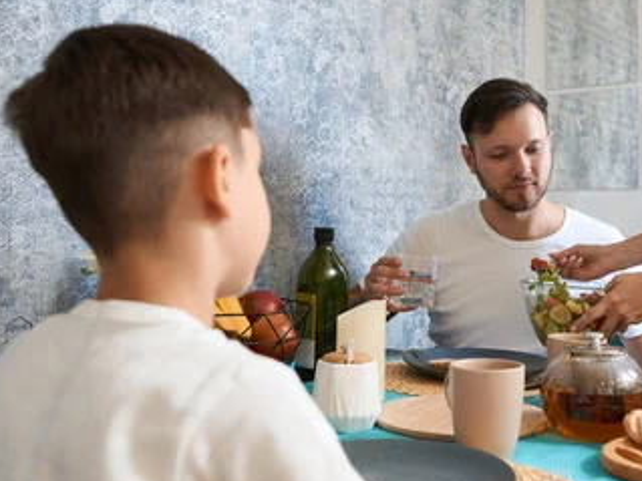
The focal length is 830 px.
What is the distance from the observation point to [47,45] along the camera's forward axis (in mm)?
1681

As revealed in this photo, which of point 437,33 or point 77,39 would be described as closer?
point 77,39

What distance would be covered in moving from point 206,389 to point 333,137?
177 centimetres

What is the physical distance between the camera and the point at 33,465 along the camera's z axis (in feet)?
1.96

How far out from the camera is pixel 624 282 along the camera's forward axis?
124 cm

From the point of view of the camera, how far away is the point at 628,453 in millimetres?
933

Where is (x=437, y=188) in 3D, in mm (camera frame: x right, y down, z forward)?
(374, -167, 2631)

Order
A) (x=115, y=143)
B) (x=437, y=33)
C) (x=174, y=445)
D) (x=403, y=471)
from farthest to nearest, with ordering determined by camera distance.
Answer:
(x=437, y=33) → (x=403, y=471) → (x=115, y=143) → (x=174, y=445)

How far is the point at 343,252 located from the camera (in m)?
2.34

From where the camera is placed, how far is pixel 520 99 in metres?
1.97

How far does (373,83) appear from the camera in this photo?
7.84ft

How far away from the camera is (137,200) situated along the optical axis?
667 millimetres

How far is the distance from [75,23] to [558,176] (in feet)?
5.79

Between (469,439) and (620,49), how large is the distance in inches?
81.0

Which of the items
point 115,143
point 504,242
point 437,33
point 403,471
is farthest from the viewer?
point 437,33

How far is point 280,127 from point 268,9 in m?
0.30

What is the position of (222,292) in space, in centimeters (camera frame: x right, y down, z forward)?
(-8, 4, 74)

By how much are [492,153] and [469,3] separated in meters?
0.95

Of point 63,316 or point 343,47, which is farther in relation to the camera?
point 343,47

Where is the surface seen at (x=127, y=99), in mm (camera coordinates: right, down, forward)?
(-146, -108, 652)

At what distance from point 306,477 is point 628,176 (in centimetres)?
237

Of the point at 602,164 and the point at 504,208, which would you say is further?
the point at 602,164

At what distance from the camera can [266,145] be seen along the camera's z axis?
210cm
